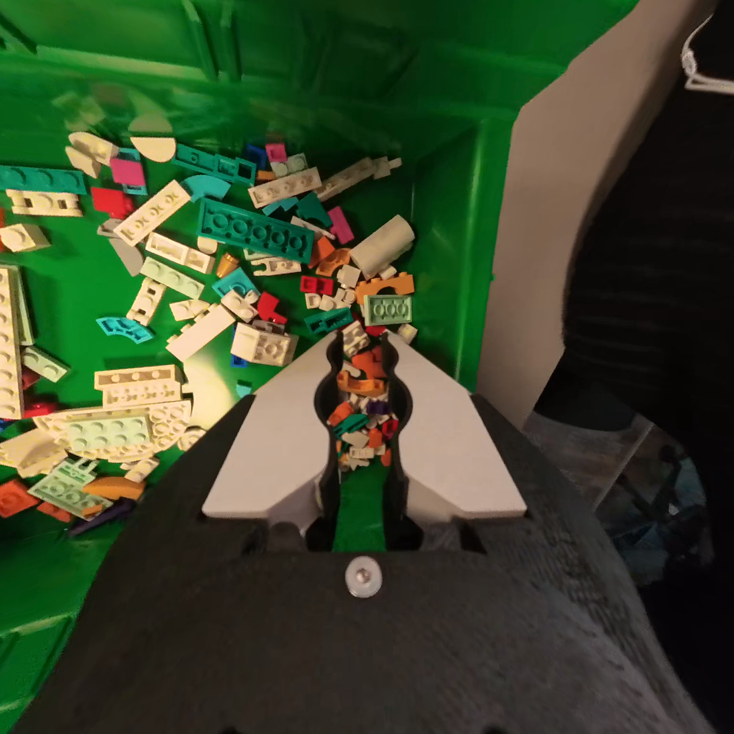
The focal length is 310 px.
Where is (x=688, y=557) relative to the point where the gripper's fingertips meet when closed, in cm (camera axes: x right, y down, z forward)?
(196.4, 118.0, 173.0)

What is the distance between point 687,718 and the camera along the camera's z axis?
40 mm

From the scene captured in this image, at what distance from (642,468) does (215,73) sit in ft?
8.719

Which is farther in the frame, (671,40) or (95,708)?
(671,40)

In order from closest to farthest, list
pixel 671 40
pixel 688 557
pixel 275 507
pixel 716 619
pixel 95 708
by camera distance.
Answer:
pixel 95 708 < pixel 275 507 < pixel 716 619 < pixel 671 40 < pixel 688 557

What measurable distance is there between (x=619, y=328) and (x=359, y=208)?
0.177 meters

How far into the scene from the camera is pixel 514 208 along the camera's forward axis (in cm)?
18.4

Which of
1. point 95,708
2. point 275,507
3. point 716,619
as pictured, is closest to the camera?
point 95,708

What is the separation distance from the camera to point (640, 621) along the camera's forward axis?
0.160 ft

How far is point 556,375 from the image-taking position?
0.417 meters

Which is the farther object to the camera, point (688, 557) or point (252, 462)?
point (688, 557)

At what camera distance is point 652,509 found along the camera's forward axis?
74.67 inches

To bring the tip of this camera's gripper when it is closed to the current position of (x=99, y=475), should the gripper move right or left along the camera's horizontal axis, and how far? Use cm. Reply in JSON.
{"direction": "left", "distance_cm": 14.1}

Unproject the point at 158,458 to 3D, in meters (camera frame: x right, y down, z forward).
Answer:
(-0.114, 0.050, 0.169)

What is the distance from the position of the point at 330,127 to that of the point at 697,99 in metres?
0.192

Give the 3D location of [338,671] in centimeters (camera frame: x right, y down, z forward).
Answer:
(-0.4, 4.0, 4.1)

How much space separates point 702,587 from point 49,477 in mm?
328

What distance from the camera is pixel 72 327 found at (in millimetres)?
136

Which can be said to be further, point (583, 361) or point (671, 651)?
point (583, 361)

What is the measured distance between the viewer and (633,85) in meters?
0.179

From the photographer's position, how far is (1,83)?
3.36 inches

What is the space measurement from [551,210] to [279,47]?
0.181m

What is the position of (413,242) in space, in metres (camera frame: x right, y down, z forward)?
(0.025, -0.067, 0.167)

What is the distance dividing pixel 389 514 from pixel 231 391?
11.2 centimetres

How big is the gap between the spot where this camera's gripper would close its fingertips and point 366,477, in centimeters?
10.4

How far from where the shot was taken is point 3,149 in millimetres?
111

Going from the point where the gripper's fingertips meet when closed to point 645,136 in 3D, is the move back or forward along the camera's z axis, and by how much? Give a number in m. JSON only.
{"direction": "forward", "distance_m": 0.040}
